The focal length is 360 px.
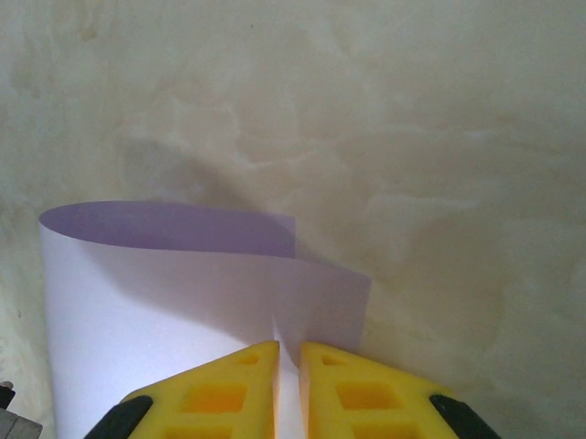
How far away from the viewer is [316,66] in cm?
8.0

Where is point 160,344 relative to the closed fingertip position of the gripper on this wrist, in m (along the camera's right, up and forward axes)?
(-0.042, -0.003, 0.020)

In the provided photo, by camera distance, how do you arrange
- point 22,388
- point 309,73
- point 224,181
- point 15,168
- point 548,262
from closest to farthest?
point 548,262
point 309,73
point 224,181
point 15,168
point 22,388

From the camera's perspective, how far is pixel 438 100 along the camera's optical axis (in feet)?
0.218

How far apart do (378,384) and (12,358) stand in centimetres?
27.8

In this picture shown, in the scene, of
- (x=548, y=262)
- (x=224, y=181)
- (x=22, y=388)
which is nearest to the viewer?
(x=548, y=262)

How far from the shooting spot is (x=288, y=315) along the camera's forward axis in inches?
3.61

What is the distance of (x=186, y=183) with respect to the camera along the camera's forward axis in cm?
11.2

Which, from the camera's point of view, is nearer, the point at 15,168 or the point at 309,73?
the point at 309,73

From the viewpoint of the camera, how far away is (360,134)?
7.6 centimetres

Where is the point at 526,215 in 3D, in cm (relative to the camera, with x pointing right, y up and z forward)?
(4.0, 0.1, 6.1)

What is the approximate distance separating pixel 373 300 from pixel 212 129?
6.3cm

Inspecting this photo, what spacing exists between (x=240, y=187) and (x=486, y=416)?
0.076m

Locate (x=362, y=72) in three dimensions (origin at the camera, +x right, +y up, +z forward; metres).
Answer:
(0.014, 0.031, 0.074)

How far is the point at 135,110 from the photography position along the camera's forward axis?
0.122 metres

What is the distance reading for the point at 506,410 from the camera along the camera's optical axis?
0.219 feet

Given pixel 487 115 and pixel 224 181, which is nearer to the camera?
pixel 487 115

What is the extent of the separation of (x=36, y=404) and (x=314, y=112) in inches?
10.36

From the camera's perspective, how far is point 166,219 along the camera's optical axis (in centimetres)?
11.1

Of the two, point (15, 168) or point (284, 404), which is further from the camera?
point (15, 168)

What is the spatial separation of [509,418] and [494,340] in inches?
0.59

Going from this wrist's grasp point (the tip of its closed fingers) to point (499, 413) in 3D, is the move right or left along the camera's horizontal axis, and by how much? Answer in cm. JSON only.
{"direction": "right", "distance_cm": 3.9}

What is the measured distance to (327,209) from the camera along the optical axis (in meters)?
0.083

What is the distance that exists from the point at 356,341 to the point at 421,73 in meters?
0.059

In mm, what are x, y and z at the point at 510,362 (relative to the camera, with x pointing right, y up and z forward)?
(40, -26, 65)

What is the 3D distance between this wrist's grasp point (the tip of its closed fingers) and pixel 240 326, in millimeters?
18

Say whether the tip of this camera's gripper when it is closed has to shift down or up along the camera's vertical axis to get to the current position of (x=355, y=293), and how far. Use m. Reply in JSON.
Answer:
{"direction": "up", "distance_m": 0.019}
